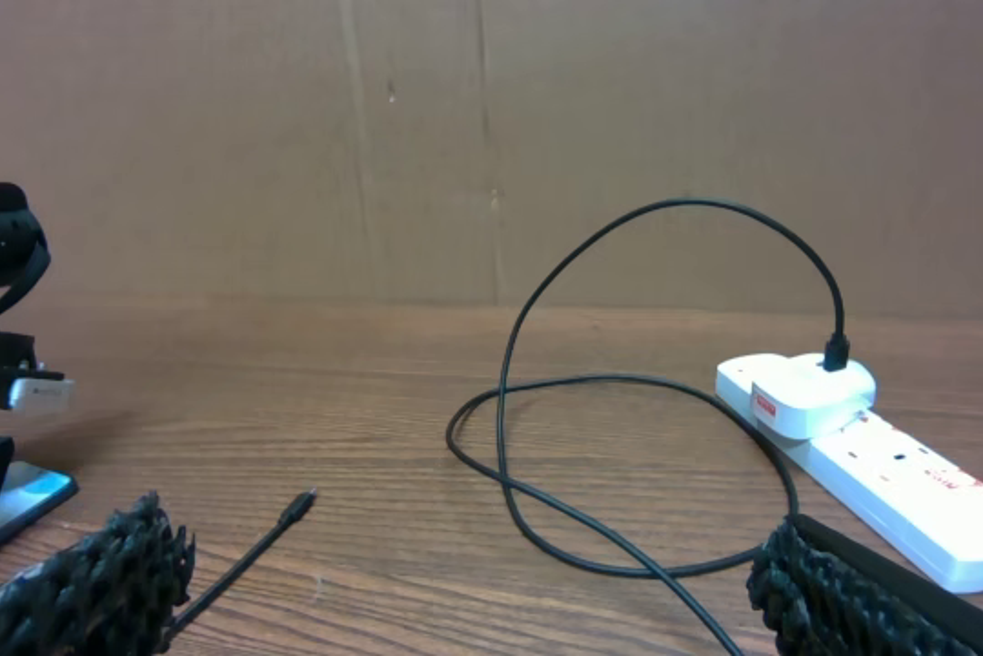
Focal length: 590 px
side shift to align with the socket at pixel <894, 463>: Right by 23.3 centimeters.
